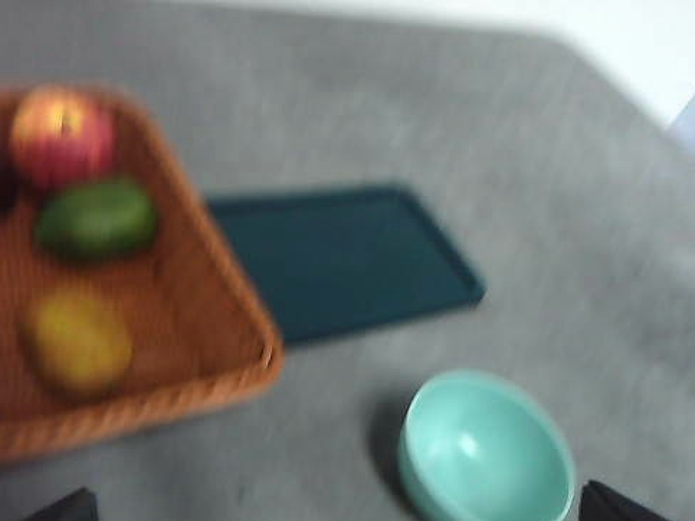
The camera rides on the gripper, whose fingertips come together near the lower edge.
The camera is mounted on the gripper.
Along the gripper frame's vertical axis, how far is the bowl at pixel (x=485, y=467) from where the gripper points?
177 mm down
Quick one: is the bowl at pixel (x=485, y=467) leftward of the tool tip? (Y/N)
N
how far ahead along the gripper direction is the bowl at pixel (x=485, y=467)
307 mm
